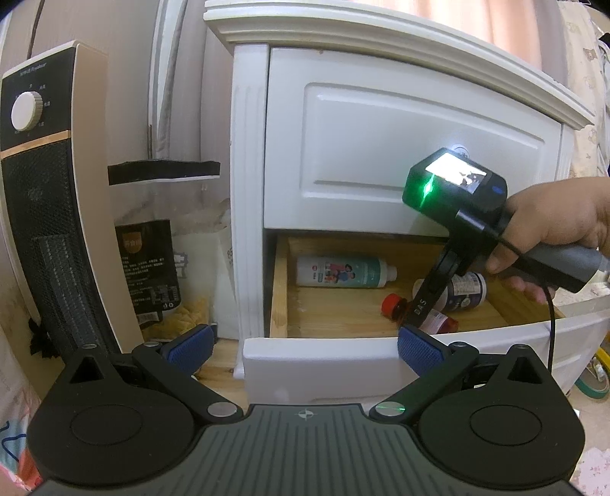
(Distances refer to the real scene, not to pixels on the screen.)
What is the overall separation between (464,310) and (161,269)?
0.500 m

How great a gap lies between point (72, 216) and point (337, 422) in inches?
11.14

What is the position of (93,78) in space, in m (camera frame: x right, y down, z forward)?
(-0.212, -0.180, 0.185)

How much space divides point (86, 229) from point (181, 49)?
0.616m

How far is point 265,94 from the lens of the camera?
23.8 centimetres

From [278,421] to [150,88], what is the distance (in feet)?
2.916

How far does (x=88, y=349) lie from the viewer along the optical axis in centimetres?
7.5

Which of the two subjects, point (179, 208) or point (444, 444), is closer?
point (444, 444)

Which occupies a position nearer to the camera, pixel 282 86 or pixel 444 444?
pixel 444 444

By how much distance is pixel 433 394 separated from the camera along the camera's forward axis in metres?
0.063

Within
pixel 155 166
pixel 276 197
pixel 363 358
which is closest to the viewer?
pixel 363 358

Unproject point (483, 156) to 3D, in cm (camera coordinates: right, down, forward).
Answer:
(20.9, -11.9, 27.0)

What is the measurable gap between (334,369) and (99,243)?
270 mm

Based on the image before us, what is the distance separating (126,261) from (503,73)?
22.99 inches

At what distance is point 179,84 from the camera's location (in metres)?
0.592

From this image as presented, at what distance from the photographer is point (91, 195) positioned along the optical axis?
22.7cm

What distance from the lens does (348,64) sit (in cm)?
22.9

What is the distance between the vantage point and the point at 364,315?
38.3 centimetres

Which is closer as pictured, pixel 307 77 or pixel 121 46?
pixel 307 77

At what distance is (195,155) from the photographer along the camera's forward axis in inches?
27.14

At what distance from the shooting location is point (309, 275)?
1.370 ft

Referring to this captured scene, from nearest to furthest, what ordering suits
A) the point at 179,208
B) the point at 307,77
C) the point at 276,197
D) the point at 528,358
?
the point at 528,358 → the point at 307,77 → the point at 276,197 → the point at 179,208

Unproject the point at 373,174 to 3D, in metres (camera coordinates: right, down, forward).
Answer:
(0.071, -0.086, 0.279)
